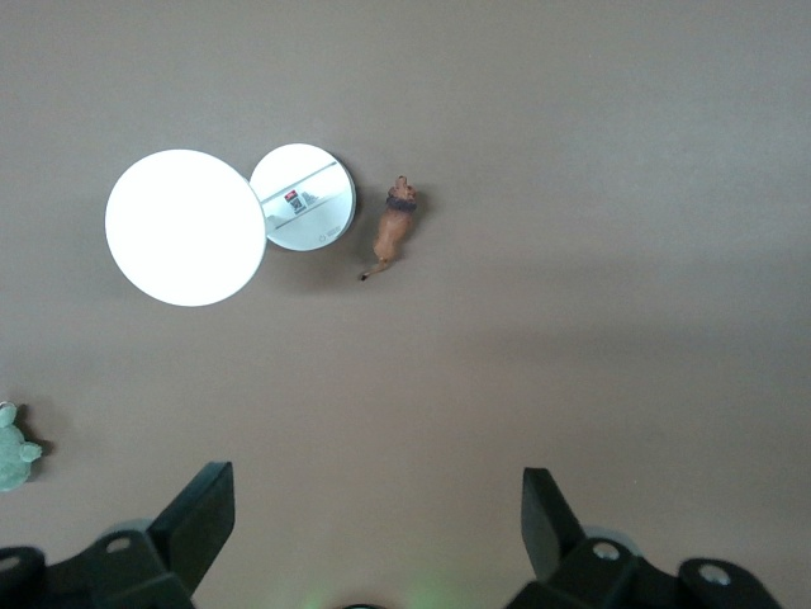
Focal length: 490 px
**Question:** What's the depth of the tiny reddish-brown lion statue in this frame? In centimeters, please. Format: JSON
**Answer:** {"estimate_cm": 52.7}

